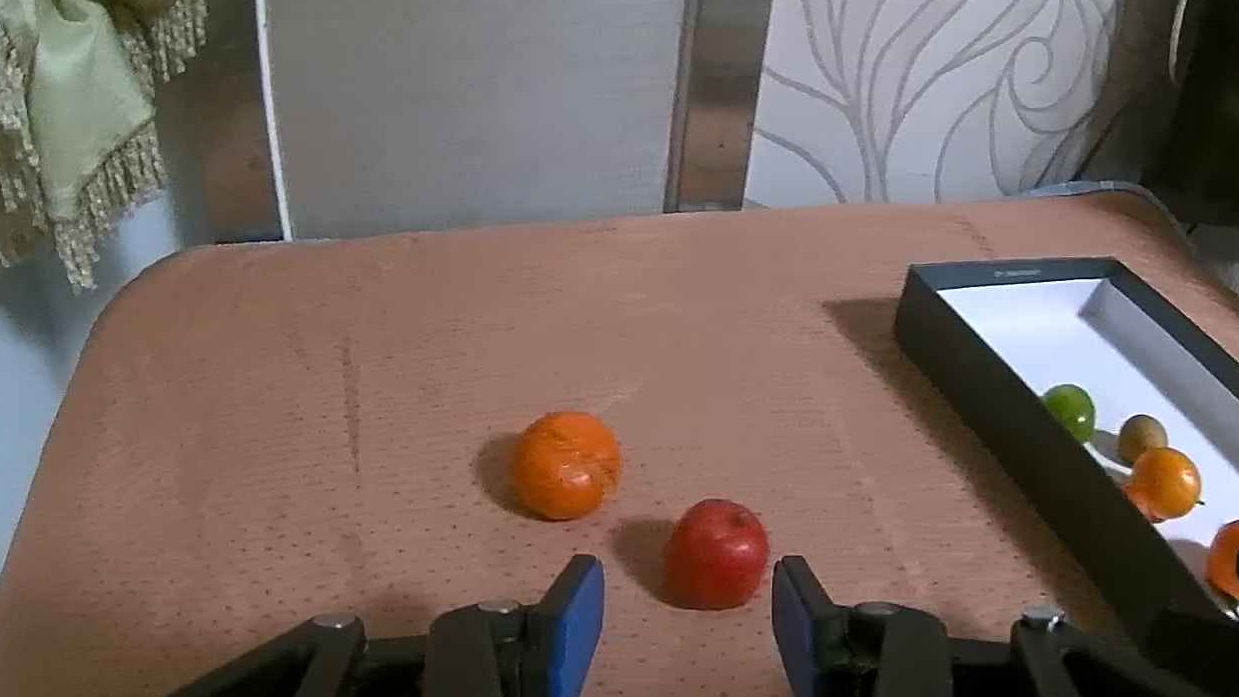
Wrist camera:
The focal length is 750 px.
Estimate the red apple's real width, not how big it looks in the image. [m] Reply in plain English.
The red apple: about 0.033 metres.
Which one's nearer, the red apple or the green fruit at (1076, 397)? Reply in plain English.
Should be the red apple.
